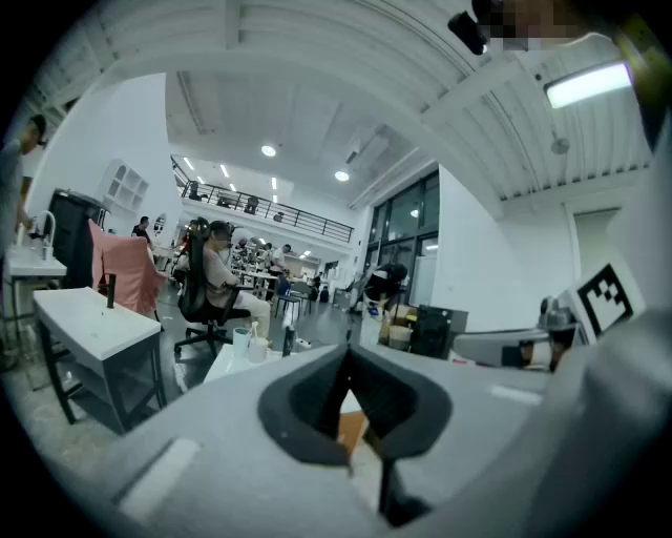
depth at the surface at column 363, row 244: 239.9 in
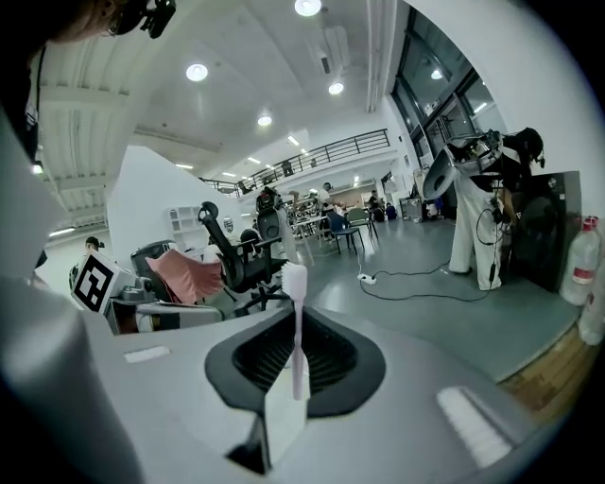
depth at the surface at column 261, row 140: 238.2 in
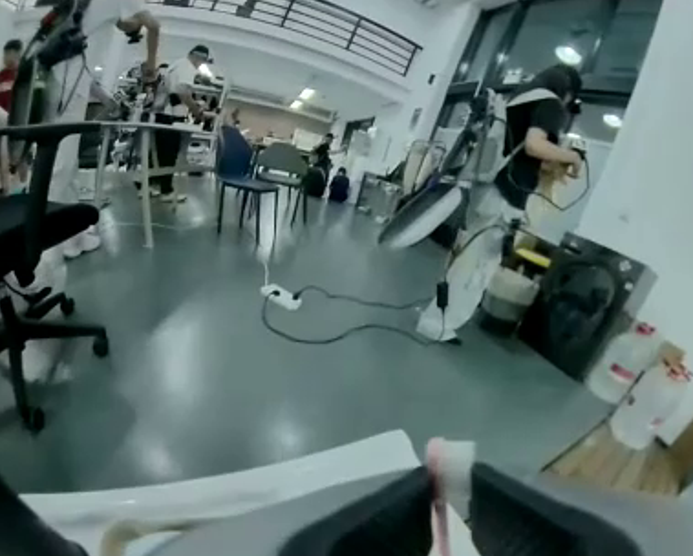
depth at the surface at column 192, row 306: 50.7 in
